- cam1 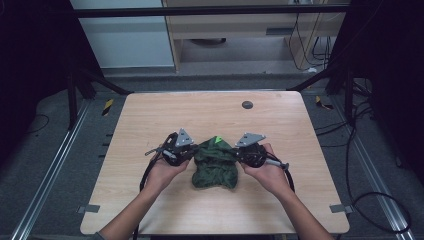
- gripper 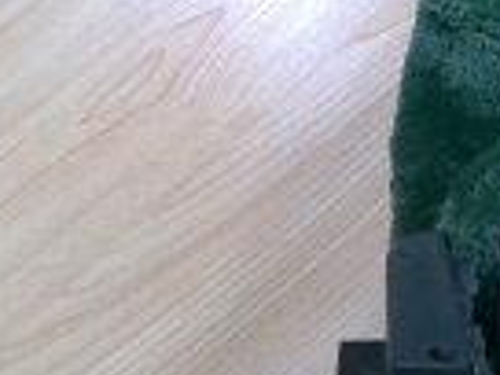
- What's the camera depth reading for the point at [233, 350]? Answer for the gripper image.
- Maybe 204 millimeters.
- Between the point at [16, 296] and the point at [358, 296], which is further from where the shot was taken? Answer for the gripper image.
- The point at [16, 296], by depth.
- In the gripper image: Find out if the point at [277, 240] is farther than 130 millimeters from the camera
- yep
